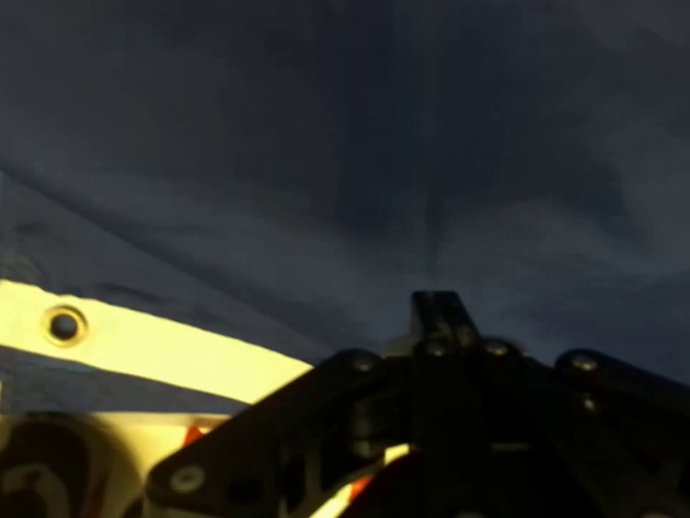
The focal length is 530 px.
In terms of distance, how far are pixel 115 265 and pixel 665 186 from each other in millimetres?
262

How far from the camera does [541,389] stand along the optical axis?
0.104 meters

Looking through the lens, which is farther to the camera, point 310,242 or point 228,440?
point 310,242

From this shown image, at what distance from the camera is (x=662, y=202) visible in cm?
23.9

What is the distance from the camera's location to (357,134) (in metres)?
0.228

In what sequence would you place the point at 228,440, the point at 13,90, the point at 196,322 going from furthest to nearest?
the point at 196,322 > the point at 13,90 > the point at 228,440

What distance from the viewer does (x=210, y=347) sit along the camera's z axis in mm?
287

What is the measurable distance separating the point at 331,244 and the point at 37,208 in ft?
0.471

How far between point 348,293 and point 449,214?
0.062 m

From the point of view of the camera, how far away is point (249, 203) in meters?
0.241

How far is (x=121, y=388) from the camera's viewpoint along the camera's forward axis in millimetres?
300

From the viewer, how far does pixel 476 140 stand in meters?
0.229

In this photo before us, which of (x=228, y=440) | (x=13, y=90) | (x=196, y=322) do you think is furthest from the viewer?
(x=196, y=322)

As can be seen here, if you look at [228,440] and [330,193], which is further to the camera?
[330,193]

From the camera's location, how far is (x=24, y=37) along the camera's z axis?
0.210 m

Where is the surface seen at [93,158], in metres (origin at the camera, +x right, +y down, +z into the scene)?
(-0.112, -0.045, 0.233)

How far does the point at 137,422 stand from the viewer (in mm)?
315

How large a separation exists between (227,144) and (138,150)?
0.130ft

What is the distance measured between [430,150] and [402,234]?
4.2cm

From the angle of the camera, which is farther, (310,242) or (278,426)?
(310,242)

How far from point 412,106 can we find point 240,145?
0.249ft

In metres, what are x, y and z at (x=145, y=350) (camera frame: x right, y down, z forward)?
(-0.110, 0.050, 0.288)

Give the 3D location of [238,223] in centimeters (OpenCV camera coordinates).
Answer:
(-5.0, -1.7, 24.4)
